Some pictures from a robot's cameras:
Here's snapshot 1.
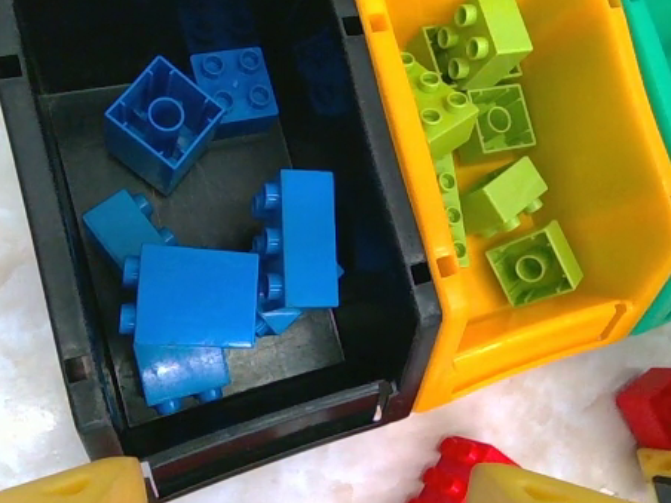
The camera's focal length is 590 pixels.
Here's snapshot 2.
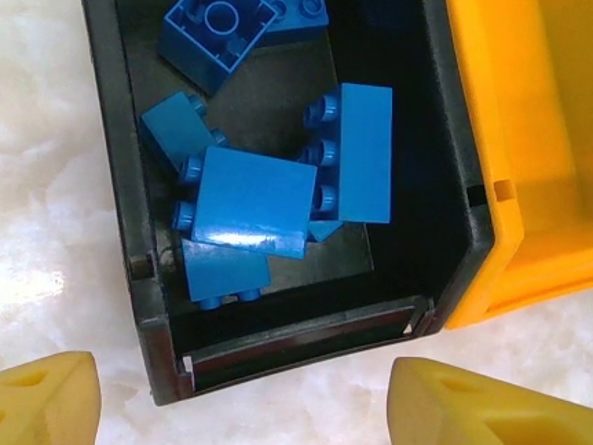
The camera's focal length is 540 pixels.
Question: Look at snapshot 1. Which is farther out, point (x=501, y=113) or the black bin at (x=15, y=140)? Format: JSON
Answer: {"answer": "point (x=501, y=113)"}

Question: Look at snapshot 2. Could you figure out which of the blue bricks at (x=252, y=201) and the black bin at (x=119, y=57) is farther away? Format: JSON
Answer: {"answer": "blue bricks"}

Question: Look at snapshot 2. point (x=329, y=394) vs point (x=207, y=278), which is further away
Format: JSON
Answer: {"answer": "point (x=329, y=394)"}

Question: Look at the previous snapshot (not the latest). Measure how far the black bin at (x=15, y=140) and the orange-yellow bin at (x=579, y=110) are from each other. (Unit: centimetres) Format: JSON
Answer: {"answer_cm": 23.1}

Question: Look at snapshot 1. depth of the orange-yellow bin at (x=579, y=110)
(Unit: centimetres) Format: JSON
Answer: {"answer_cm": 27.2}

